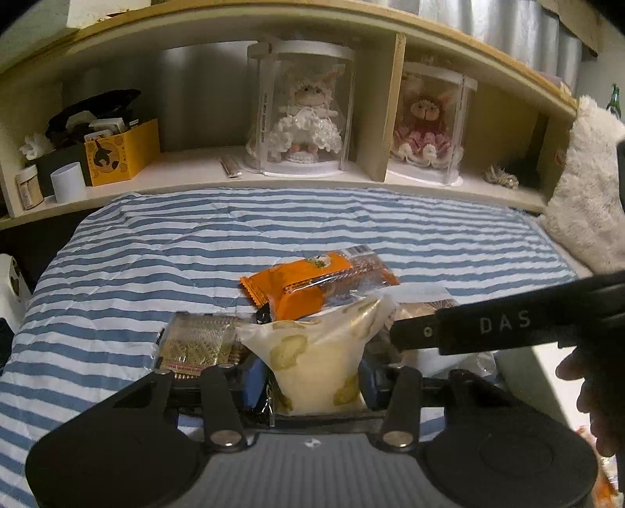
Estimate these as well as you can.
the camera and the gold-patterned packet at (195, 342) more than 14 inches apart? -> No.
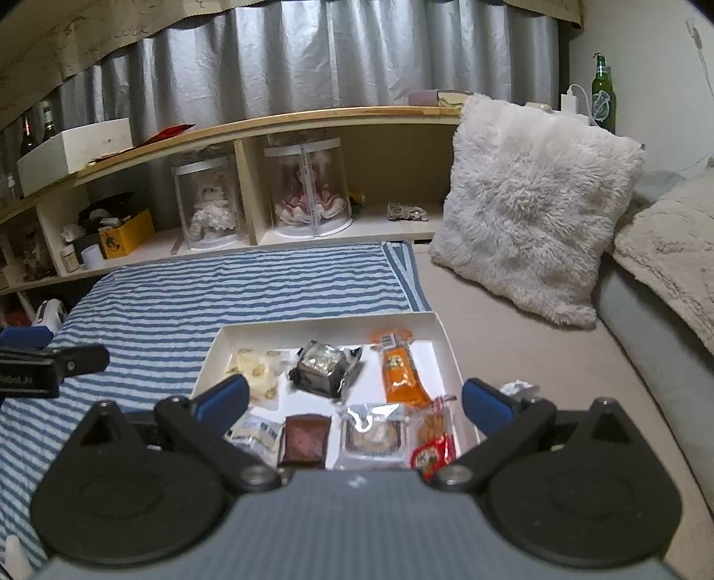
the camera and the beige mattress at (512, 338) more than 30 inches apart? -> No.
